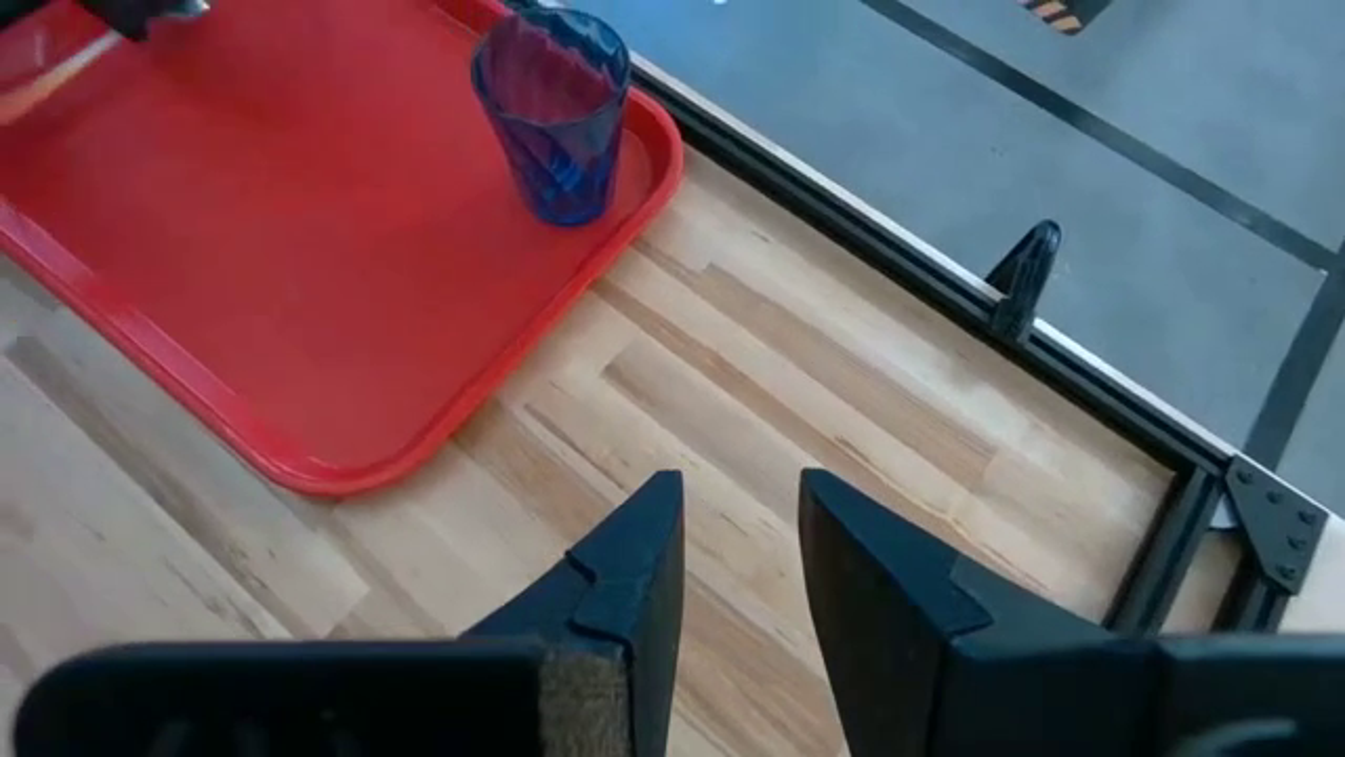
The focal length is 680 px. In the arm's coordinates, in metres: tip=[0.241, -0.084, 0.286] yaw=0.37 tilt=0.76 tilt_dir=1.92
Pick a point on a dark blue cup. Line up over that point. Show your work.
Dark blue cup: at (553, 59)
Spot straight below the gripper: (692, 618)
Gap right in the picture ≈ -0.089 m
Gap up in the picture ≈ 0.320 m
Picture right, in the arm's axes = (cos(yaw), sin(yaw)) = (cos(0.37), sin(0.37)) = (0.932, 0.362)
Picture up, in the arm's axes = (-sin(yaw), cos(yaw)) = (-0.362, 0.932)
Move = gap right * picture right + gap up * picture up = -0.089 * (0.932, 0.362) + 0.320 * (-0.362, 0.932) = (-0.199, 0.266) m
Goal = tip + move = (0.241, -0.084) + (-0.199, 0.266) = (0.042, 0.182) m
Distance to move = sqrt((-0.199)^2 + 0.266^2) = 0.332 m
Already lined up (within 0.02 m)? 0.332 >= 0.02, so no
